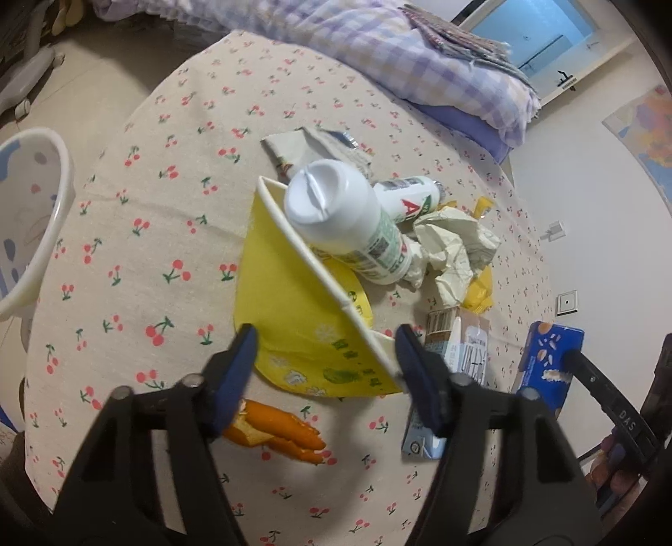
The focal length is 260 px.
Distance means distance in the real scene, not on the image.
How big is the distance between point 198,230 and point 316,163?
0.290 ft

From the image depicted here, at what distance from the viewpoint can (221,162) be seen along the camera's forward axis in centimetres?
16.5

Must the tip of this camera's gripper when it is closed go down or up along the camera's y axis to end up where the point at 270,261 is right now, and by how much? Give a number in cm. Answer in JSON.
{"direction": "up", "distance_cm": 3.6}

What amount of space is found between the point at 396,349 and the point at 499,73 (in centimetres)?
40.7

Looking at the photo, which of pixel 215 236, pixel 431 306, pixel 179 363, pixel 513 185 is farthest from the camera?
pixel 513 185

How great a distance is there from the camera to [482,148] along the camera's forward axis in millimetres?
344

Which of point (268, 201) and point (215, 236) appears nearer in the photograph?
point (268, 201)

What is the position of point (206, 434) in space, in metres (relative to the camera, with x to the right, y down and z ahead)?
(-0.035, 0.049, 0.057)

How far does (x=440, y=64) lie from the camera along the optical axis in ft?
0.790

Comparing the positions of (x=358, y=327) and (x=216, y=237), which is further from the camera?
(x=216, y=237)

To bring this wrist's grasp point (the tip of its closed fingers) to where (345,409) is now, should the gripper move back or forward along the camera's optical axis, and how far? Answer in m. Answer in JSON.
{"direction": "forward", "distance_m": 0.019}

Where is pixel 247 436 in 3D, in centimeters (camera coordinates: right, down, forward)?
(-4.0, 8.7, 10.6)

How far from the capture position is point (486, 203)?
0.867 feet

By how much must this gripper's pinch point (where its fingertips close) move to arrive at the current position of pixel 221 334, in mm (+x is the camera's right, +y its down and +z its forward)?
(-59, 4, 2)

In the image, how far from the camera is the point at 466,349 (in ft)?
0.547

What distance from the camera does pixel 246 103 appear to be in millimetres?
194

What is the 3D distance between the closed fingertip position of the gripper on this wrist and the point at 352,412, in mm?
69

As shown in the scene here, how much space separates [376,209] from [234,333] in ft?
0.330

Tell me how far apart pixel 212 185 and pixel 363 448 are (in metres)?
0.208

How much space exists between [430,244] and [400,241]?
64mm

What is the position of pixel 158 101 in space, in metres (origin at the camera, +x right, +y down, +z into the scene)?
(-0.154, -0.150, 0.165)

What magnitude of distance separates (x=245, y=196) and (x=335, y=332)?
0.114m

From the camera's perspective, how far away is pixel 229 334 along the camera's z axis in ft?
0.443

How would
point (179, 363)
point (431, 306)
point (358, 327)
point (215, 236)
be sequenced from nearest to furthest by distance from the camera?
1. point (358, 327)
2. point (179, 363)
3. point (215, 236)
4. point (431, 306)

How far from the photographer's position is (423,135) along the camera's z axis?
11.99 inches

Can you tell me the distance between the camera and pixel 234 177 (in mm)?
166

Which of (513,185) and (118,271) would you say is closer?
(118,271)
